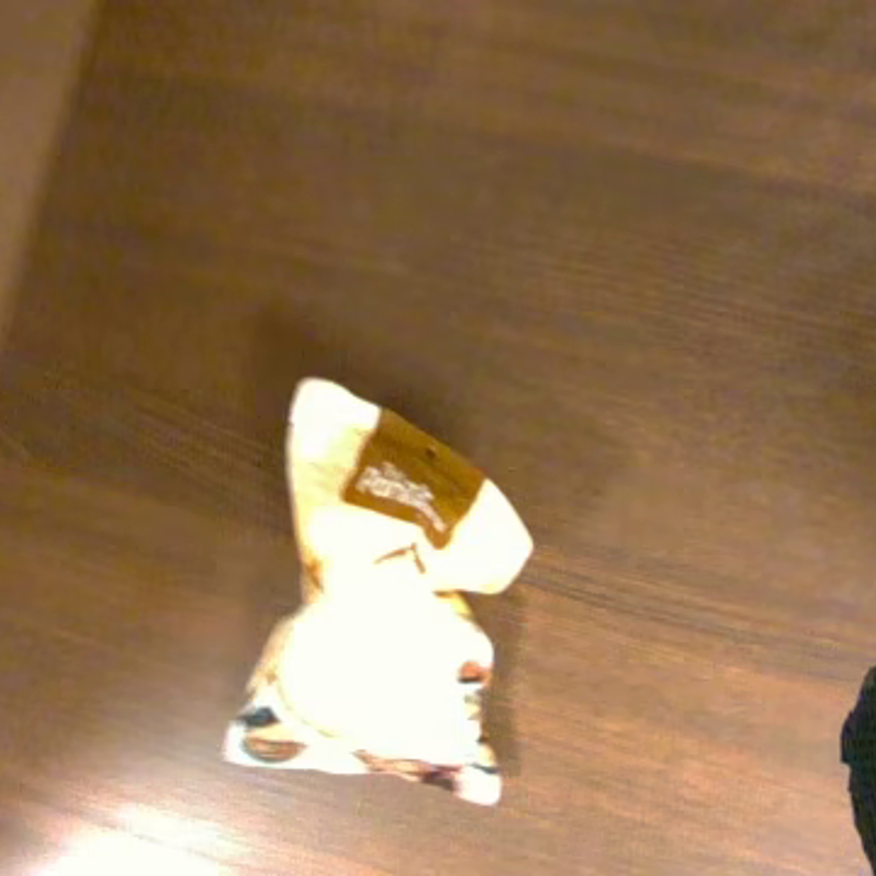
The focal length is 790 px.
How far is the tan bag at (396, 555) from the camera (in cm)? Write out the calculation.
True size ≈ 19.7 cm
Opposite edges: (361, 772), (418, 429)
Size in the image = sqrt((418 - 361)^2 + (772 - 429)^2) = 348 px
Distance = focal length * true size / size in the image = 790 * 19.7 / 348 = 44.7 cm
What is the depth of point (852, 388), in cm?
44.2
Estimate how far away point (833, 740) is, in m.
0.422
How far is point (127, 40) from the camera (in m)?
0.538
